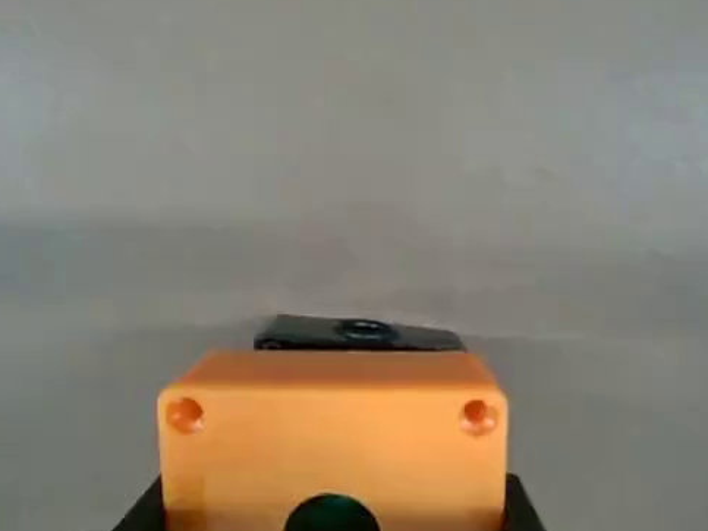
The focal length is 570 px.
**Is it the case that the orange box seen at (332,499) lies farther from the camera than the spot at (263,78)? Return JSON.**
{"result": false}

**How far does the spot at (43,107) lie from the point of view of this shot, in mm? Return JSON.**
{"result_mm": 202}

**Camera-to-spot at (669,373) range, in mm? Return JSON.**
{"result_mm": 204}

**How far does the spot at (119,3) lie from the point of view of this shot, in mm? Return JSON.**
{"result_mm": 197}

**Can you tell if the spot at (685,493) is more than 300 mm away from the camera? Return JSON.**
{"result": false}

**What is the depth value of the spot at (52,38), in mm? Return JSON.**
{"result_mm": 199}

